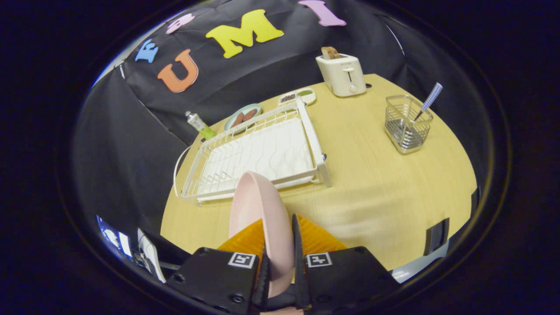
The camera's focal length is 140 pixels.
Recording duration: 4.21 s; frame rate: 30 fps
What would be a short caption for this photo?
Gripper holding pink dish over table

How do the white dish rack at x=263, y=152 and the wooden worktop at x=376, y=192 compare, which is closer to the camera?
wooden worktop

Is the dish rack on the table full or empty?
Empty

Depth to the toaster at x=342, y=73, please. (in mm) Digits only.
331

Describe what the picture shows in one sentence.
A fisheye view shows a gripper holding a pink dish by a wooden table with a white dish rack, a toaster and a wire basket, in front of a black cloth with colorful letters.

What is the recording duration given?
The recording duration is 4.21 s.

